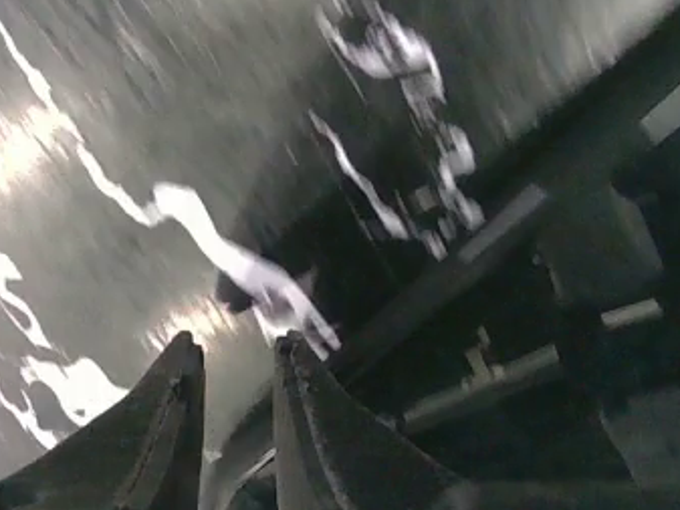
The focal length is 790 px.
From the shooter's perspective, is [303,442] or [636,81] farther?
[636,81]

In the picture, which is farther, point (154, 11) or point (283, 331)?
point (283, 331)

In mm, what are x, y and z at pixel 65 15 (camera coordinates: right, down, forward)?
(-47, -41, 129)

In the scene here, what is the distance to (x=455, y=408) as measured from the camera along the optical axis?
15.8cm

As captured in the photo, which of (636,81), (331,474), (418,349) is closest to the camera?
(331,474)

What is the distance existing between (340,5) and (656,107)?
0.05 meters

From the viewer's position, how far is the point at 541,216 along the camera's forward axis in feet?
0.44

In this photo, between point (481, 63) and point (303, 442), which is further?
point (481, 63)

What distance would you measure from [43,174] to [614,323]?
0.353 feet

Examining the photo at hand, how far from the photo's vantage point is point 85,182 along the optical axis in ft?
0.48

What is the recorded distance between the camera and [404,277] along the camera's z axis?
14.6 centimetres

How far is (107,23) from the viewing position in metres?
0.13

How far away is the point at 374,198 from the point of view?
0.454 ft

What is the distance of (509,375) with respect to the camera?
0.499 feet

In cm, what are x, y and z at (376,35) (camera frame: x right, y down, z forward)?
(0.5, -3.4, 12.4)

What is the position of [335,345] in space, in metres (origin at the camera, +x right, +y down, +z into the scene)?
(-0.001, 0.018, 0.157)

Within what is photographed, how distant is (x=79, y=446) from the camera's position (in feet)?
0.29

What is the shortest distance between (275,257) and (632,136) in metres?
0.06

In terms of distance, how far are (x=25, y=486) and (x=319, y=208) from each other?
79 mm

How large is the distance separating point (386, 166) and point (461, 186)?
0.01 m

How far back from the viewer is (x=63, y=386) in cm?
17.6

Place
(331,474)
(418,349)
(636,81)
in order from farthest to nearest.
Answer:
(418,349), (636,81), (331,474)

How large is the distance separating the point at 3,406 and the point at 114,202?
0.07m
